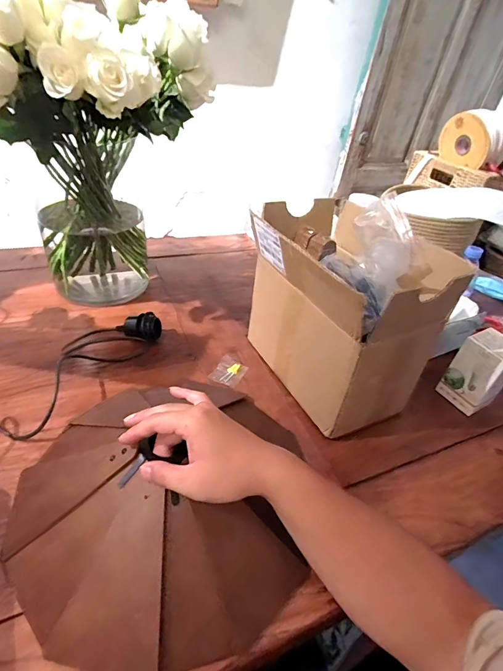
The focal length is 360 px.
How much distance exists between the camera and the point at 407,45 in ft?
3.82

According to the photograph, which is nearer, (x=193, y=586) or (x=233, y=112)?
(x=193, y=586)

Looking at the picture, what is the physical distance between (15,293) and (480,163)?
1.10m

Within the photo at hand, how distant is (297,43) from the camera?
1.17 metres

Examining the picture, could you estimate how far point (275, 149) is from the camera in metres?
1.34

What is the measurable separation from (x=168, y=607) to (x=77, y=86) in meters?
0.54

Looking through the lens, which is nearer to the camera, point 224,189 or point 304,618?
point 304,618

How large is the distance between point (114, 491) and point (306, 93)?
136.7cm

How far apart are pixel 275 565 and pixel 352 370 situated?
231 millimetres

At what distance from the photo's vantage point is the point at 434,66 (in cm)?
124.3

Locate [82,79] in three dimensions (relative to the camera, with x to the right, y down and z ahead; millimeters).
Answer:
(-187, -284, 402)

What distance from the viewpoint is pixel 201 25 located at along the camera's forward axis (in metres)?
0.49

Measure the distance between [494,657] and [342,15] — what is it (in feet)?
5.04

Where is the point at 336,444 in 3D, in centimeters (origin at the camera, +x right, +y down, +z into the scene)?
(12.2, 15.6, 51.9)

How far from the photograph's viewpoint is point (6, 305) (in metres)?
0.68

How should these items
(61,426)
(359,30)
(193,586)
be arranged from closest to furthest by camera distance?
1. (193,586)
2. (61,426)
3. (359,30)

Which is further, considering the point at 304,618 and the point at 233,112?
the point at 233,112

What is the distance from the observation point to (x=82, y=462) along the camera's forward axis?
15.78 inches

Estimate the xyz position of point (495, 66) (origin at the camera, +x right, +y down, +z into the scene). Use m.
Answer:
(0.895, -0.985, 1.331)

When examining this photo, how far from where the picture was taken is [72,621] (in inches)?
12.60

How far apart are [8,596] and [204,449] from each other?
239mm

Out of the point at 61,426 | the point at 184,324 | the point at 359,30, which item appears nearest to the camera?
the point at 61,426

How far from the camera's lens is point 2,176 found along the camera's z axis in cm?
109.6
